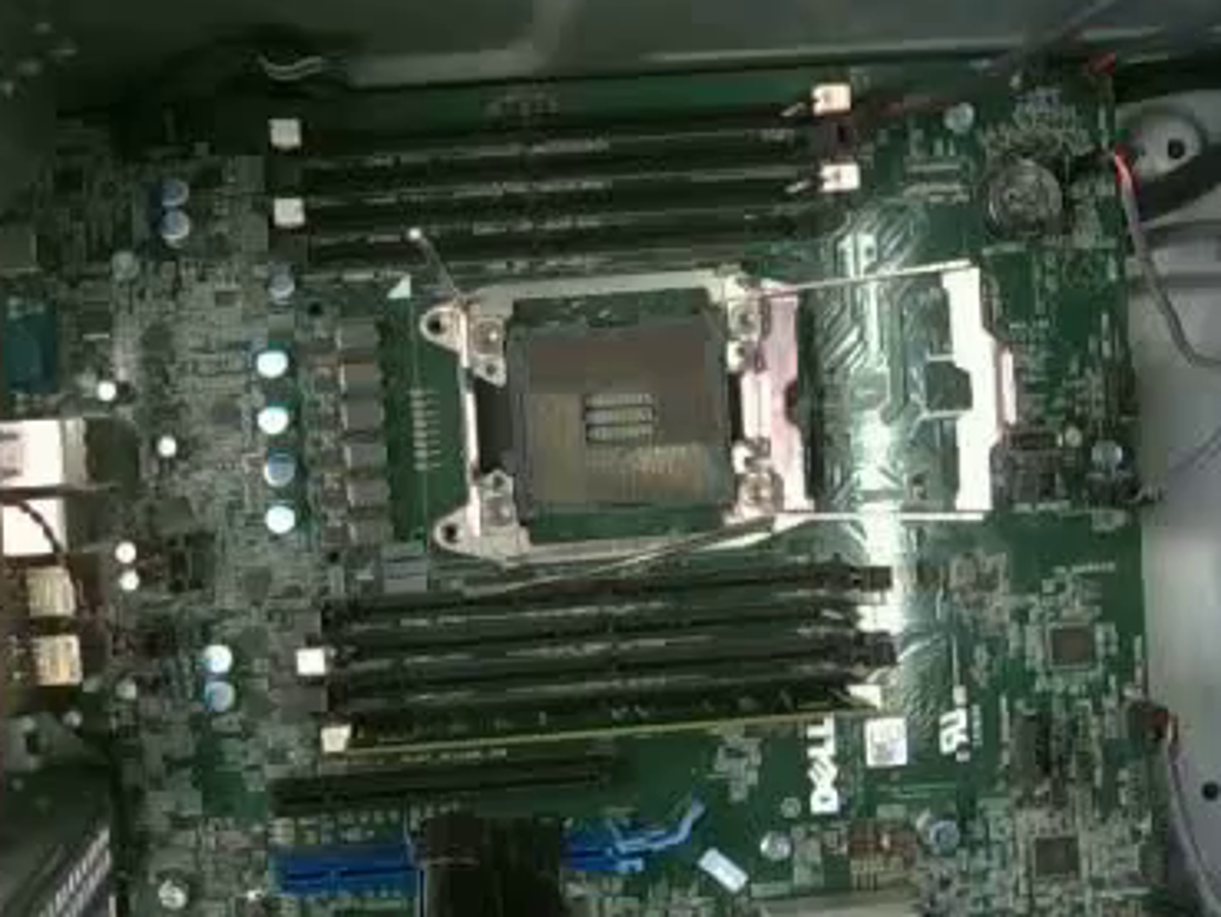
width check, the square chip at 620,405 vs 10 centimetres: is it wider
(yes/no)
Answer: No
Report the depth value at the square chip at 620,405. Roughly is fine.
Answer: Approx. 0.35 metres
